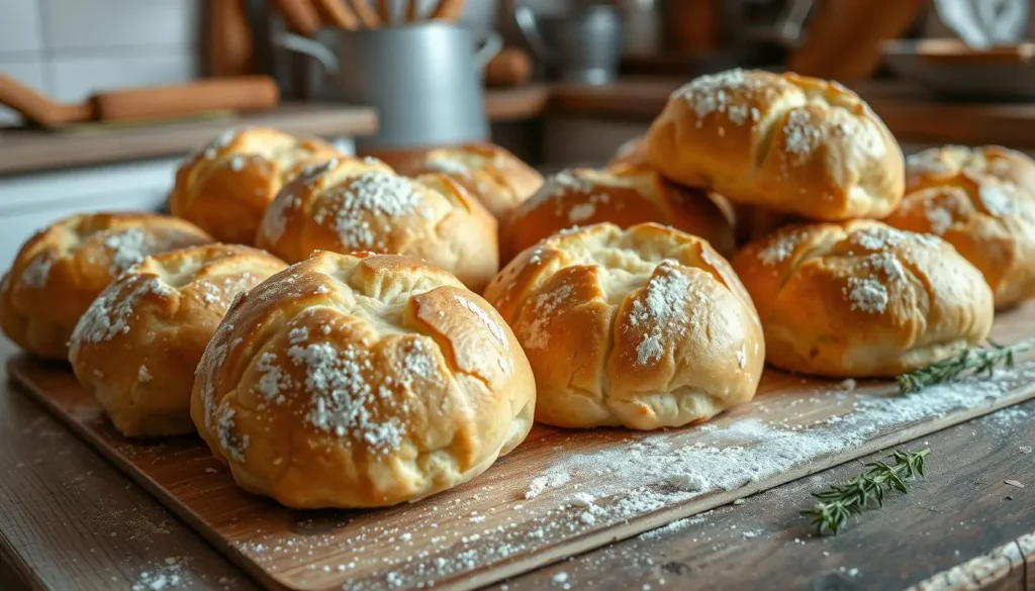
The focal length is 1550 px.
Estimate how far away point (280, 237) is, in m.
0.600
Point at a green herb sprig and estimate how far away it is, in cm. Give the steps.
Location: (864, 491)
Edges: (813, 521), (930, 451)
Apparent span = sqrt((930 - 813)**2 + (521 - 451)**2) = 136 px
Real span ~ 4.5 cm
Depth = focal length * real span / apparent span = 1550 * 4.5 / 136 = 51.3 cm
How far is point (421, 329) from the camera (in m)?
0.510
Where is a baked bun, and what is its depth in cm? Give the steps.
Location: (361, 383)
Edges: (194, 392), (532, 377)
Apparent span = sqrt((532 - 194)**2 + (392 - 377)**2) = 338 px
Real span ~ 11.0 cm
Depth = focal length * real span / apparent span = 1550 * 11.0 / 338 = 50.4 cm
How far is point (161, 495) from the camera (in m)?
0.519
